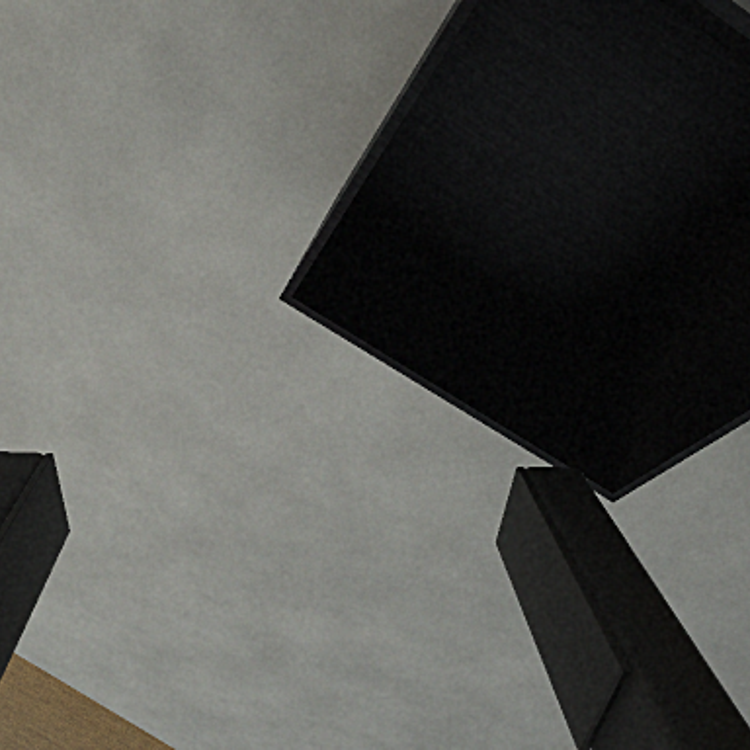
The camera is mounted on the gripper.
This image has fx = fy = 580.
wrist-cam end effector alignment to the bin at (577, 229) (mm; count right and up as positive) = 94, 22
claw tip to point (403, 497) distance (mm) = 194
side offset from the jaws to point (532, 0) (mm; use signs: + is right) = 66
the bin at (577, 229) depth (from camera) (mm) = 191
